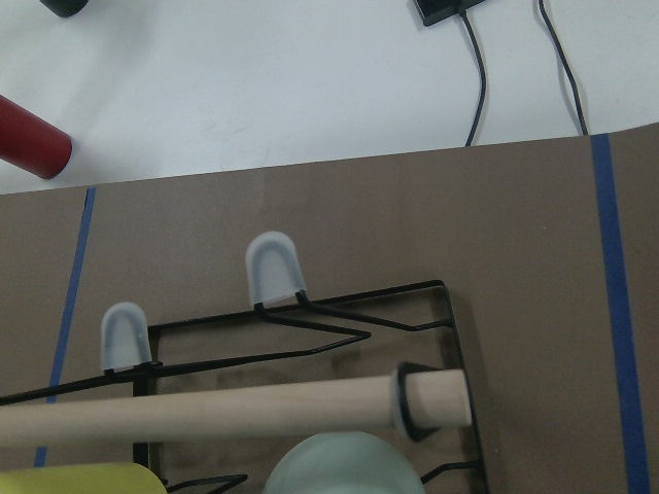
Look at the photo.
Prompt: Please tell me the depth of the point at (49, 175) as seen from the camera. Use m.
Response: 0.587

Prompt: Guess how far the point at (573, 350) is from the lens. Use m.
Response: 0.271

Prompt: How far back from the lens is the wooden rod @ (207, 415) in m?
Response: 0.138

